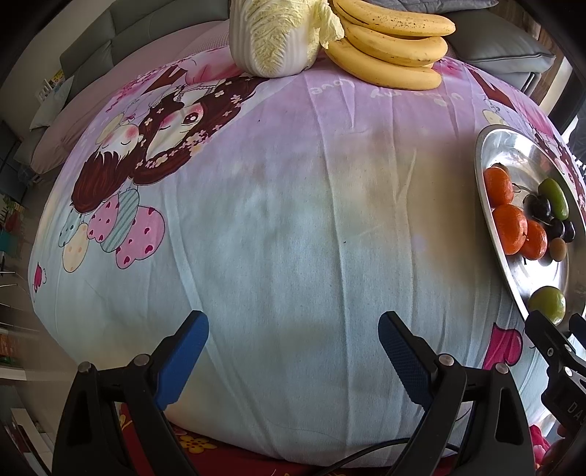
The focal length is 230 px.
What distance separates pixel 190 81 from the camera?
0.804ft

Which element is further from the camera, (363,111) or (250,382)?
(363,111)

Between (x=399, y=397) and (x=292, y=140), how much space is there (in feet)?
0.703

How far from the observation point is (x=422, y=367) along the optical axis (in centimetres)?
6.3

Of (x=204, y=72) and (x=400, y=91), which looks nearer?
(x=400, y=91)

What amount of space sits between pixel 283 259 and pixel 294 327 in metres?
0.045

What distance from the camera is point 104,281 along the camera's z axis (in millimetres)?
164

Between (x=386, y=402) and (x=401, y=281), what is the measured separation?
81mm

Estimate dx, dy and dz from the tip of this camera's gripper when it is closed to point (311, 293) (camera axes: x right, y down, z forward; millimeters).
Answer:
(12, -8, 10)

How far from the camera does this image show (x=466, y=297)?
121 mm

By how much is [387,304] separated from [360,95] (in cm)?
21.0

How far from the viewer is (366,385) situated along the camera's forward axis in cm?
11.6

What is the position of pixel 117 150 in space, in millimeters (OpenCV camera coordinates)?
(-242, -140, 217)

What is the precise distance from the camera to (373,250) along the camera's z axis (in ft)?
0.468

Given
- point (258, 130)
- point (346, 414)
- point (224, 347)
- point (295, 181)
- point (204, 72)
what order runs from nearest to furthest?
point (346, 414) → point (224, 347) → point (295, 181) → point (258, 130) → point (204, 72)

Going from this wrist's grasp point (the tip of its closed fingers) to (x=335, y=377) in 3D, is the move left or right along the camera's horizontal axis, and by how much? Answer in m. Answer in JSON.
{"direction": "right", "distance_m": 0.027}

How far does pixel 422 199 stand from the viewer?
14.9 cm

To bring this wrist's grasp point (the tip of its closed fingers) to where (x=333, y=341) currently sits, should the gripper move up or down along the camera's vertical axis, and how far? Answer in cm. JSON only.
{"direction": "down", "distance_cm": 2.0}

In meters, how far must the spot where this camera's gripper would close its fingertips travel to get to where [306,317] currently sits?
0.012

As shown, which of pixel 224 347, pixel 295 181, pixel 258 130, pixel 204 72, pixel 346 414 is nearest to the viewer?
pixel 346 414

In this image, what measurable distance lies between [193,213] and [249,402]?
149 millimetres

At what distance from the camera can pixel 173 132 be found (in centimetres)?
21.1

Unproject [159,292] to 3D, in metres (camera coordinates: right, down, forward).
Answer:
(-0.105, 0.032, 0.154)

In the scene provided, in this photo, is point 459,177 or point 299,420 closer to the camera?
point 299,420

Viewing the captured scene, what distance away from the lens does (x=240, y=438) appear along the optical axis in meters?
0.113

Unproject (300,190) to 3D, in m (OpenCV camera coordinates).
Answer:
(0.006, -0.046, 0.163)

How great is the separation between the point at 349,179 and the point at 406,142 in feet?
0.243
